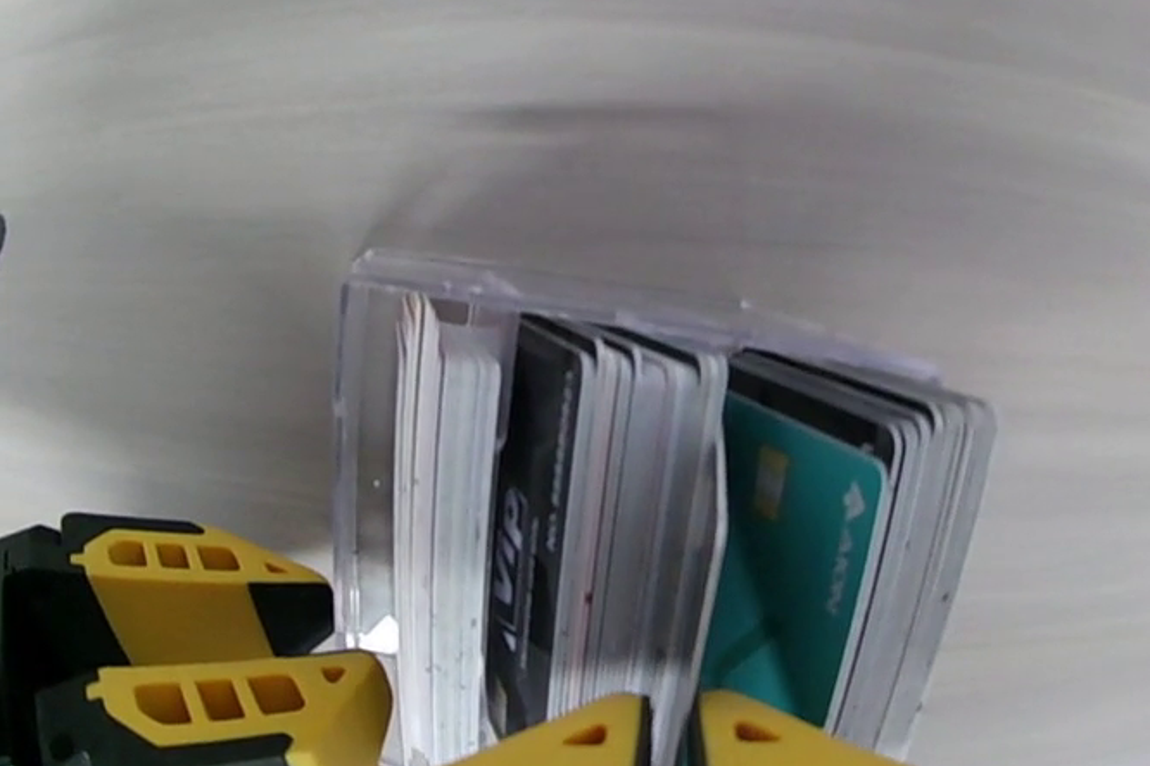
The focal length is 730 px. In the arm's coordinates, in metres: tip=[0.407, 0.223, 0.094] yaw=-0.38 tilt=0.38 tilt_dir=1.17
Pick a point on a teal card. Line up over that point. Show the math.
Teal card: pixel (802, 571)
Where the gripper would land: (696, 684)
Offset right in the image ≈ 0.014 m
Offset up in the image ≈ 0.021 m
Image right, in the arm's axes = (cos(yaw), sin(yaw)) = (cos(-0.38), sin(-0.38)) = (0.929, -0.371)
Image up, in the arm's axes = (-sin(yaw), cos(yaw)) = (0.371, 0.929)
Move = offset right × image right + offset up × image up = 0.014 × (0.929, -0.371) + 0.021 × (0.371, 0.929) = (0.021, 0.014) m
Goal = tip + move = (0.407, 0.223) + (0.021, 0.014) = (0.428, 0.237) m
Length of the move = √(0.021² + 0.014²) = 0.025 m
Already lined up (within 0.02 m)? 0.025 ≥ 0.02, so no
